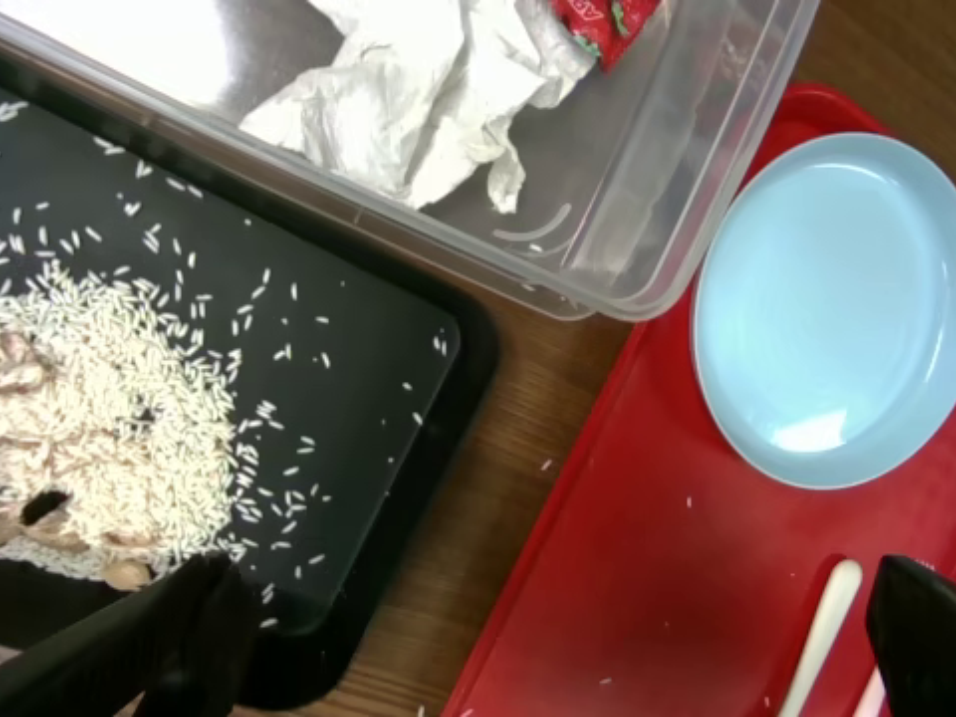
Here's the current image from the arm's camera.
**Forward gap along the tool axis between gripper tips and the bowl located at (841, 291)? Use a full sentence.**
The bowl lies ahead of the gripper tips, along the gripper axis, by 10.4 inches.

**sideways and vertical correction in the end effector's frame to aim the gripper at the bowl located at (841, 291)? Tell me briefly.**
Move 6.1 inches right and 1.9 inches down.

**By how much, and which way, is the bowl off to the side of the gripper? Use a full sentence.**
The lateral offset of the bowl from the gripper fingertips is 6.1 inches right.

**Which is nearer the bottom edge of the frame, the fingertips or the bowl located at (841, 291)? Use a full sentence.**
The fingertips are closer to the bottom edge than the bowl located at (841, 291).

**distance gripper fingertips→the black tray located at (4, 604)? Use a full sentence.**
The gap between the jaw tips and the black tray is about 10.8 inches.

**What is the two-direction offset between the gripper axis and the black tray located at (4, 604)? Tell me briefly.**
Go 8.6 inches left and 4.9 inches down.

